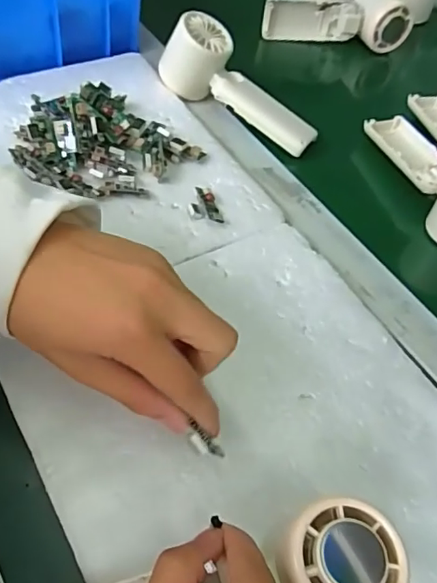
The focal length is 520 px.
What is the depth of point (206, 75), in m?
0.46
